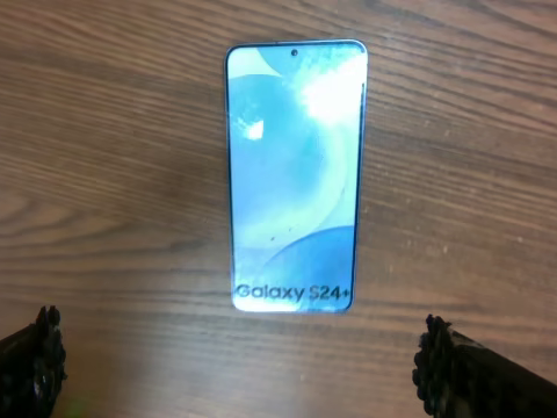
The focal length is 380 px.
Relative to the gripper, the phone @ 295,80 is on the right.
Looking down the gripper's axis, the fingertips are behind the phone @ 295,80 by 14 cm.
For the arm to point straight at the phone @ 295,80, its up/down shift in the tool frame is 5 cm up.
